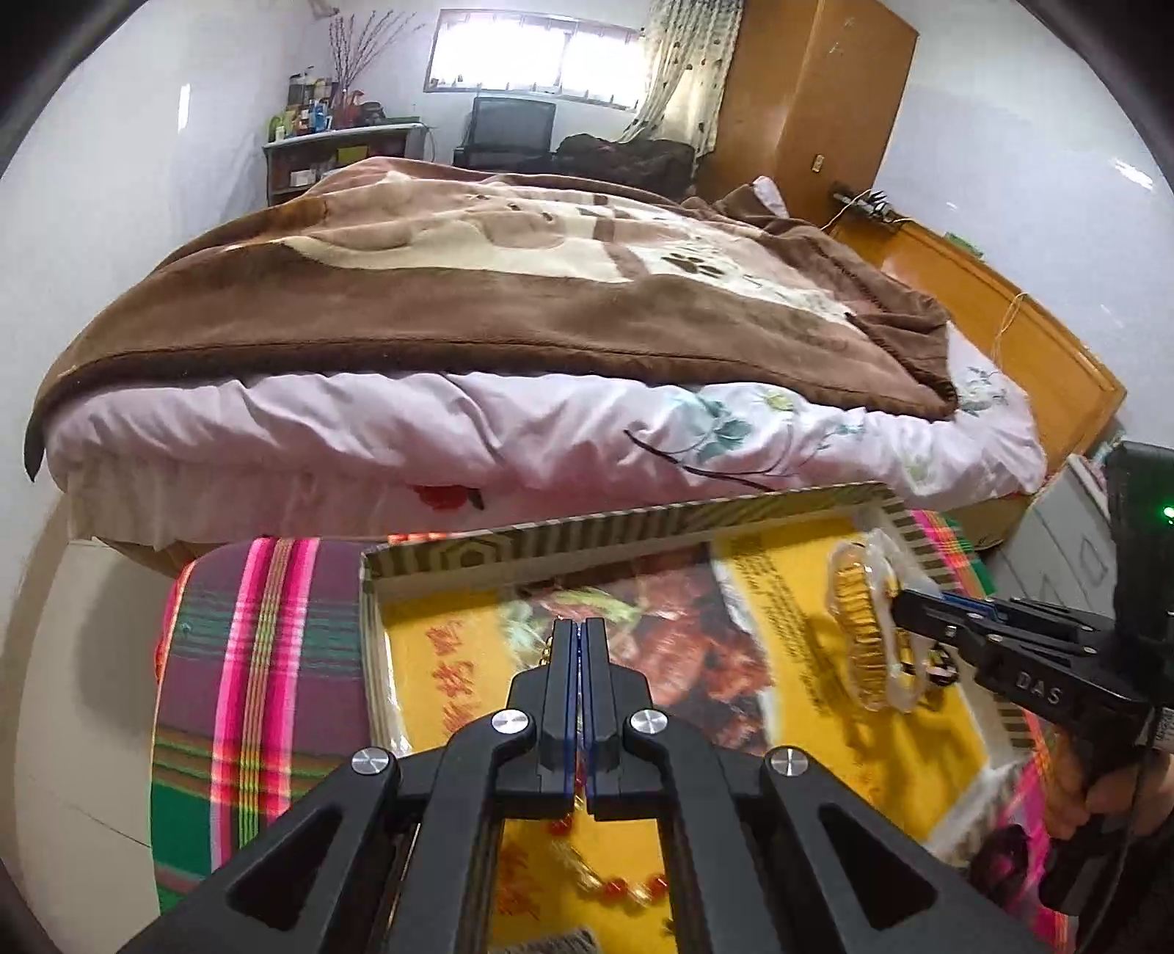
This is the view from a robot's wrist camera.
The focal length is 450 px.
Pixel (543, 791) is 0.10 m above the table.
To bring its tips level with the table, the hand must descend 0.06 m.
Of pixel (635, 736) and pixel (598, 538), pixel (598, 538) is lower.
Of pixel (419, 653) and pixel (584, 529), pixel (419, 653) is lower.
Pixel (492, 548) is 0.02 m above the table.
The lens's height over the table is 0.18 m.
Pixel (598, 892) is 0.00 m above the table.
